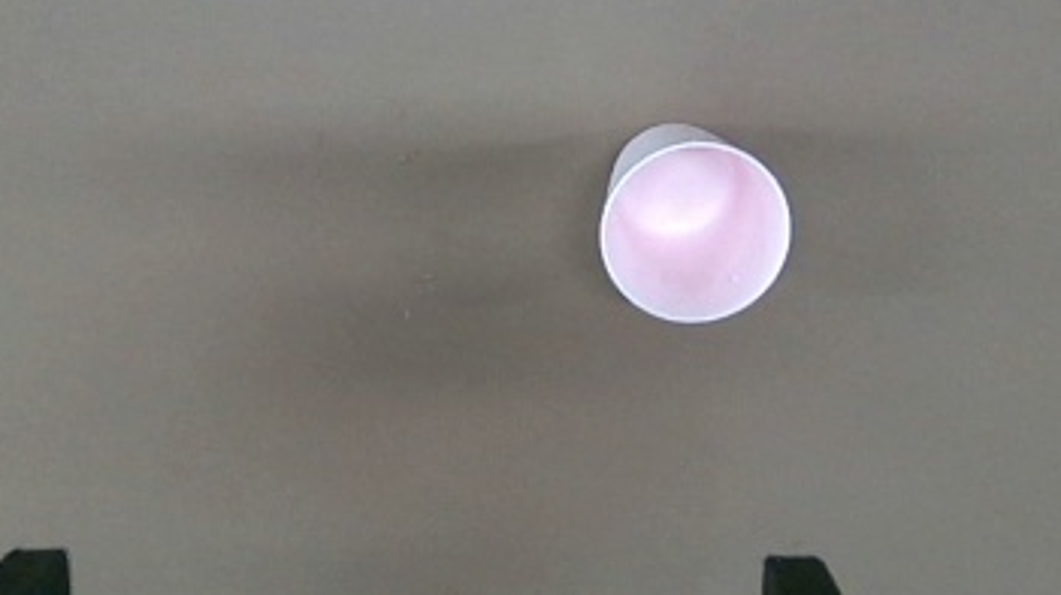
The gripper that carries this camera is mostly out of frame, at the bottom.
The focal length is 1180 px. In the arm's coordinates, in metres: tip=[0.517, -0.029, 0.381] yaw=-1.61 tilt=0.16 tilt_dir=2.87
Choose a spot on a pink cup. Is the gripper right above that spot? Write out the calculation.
Pink cup: pixel (699, 215)
Spot straight below the gripper: (505, 66)
Gap right in the image: about 0.090 m
Gap up in the image: about -0.069 m
Image right, in the arm's axes = (cos(yaw), sin(yaw)) = (cos(-1.61), sin(-1.61)) = (-0.039, -0.999)
Image up, in the arm's axes = (-sin(yaw), cos(yaw)) = (0.999, -0.039)
Move = gap right * image right + gap up * image up = 0.090 * (-0.039, -0.999) + (-0.069) * (0.999, -0.039) = (-0.072, -0.087) m
Target = tip + move = (0.517, -0.029) + (-0.072, -0.087) = (0.445, -0.116) m
Length of the move = sqrt((-0.072)^2 + (-0.087)^2) = 0.113 m
Lined up (within 0.02 m)? 0.113 >= 0.02, so no
